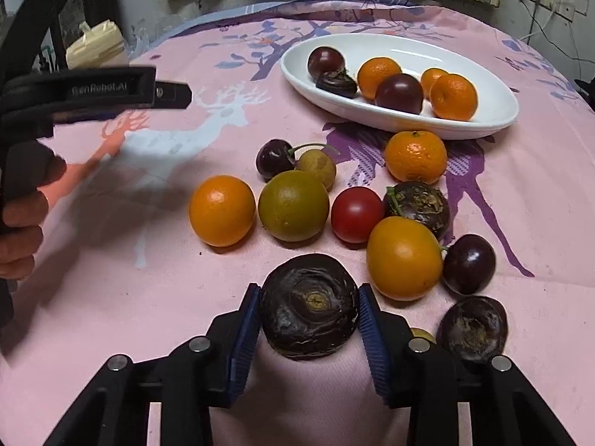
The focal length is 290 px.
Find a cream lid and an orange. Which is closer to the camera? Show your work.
Cream lid: pixel (102, 41), depth ≈ 21.7 cm
Orange: pixel (222, 203), depth ≈ 13.9 cm
Compare the depths: 13.9 < 21.7
Closer: orange
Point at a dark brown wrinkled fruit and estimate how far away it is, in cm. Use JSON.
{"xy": [309, 297], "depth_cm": 11.2}
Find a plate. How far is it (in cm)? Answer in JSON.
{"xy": [497, 112], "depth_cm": 23.4}
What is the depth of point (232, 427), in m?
0.094
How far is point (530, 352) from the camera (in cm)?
10.3
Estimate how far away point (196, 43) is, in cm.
44.7
